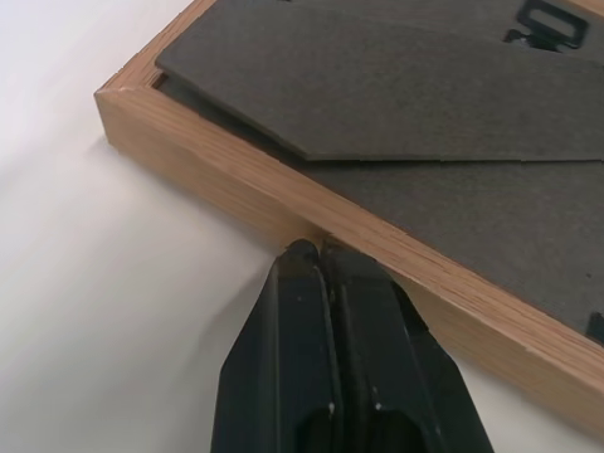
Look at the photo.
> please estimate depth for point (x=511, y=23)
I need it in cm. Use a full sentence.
From where the picture was taken, point (x=511, y=23) is about 13.8 centimetres away.
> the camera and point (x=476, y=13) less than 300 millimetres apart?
yes
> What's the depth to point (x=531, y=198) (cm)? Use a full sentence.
Looking through the camera, point (x=531, y=198) is about 11.3 centimetres away.
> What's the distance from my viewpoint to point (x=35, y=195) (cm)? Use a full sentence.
Point (x=35, y=195) is at a depth of 11.6 centimetres.
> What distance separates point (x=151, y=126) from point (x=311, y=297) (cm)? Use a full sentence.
As the crow flies, point (x=151, y=126) to point (x=311, y=297) is 5.8 centimetres.
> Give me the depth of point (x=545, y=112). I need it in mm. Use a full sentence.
Measured from the camera, point (x=545, y=112) is 124 millimetres away.
